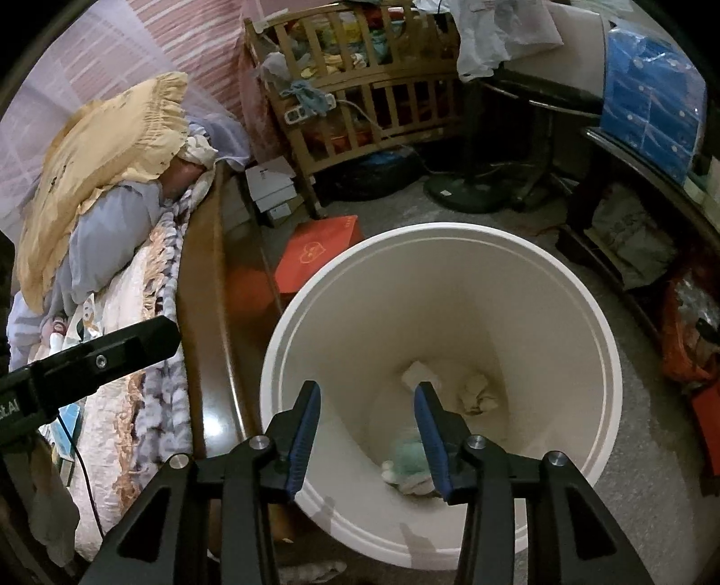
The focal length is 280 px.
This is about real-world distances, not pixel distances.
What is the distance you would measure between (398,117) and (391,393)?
97.3 cm

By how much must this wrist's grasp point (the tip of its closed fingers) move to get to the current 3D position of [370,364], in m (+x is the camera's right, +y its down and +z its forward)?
(0.008, 0.020, 0.211)

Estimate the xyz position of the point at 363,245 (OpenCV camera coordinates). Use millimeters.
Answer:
(1, -66, 240)

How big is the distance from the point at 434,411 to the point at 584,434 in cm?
14.8

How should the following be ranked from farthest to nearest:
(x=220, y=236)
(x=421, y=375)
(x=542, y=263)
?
(x=421, y=375) > (x=220, y=236) > (x=542, y=263)

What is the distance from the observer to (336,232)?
2.670ft

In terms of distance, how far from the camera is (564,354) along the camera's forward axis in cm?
19.6

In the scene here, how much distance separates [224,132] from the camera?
0.55 m

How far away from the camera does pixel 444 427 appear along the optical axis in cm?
8.5

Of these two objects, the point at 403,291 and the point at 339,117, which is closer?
the point at 403,291

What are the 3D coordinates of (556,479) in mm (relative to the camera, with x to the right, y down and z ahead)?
(55, 45, 54)

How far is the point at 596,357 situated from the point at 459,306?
169mm

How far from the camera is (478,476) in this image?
63mm

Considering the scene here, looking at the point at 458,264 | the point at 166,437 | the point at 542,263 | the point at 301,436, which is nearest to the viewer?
the point at 301,436

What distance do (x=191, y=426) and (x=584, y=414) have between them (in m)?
0.30

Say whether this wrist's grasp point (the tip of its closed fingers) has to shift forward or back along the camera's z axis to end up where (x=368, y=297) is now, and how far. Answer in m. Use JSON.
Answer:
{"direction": "forward", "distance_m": 0.139}

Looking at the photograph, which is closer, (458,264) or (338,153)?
(458,264)

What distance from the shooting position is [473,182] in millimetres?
951

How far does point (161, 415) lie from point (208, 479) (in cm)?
16.3

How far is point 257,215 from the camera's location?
1.03 metres

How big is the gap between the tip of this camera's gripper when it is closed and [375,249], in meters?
0.15

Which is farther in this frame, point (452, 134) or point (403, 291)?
point (452, 134)

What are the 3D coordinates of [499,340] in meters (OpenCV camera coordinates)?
(0.168, 0.026, 0.310)

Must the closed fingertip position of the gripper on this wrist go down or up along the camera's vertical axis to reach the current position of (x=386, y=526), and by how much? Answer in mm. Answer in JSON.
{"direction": "down", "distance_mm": 101}

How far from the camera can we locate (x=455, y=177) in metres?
0.99

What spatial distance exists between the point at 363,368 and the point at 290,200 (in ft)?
3.04

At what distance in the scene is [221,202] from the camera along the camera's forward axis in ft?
1.35
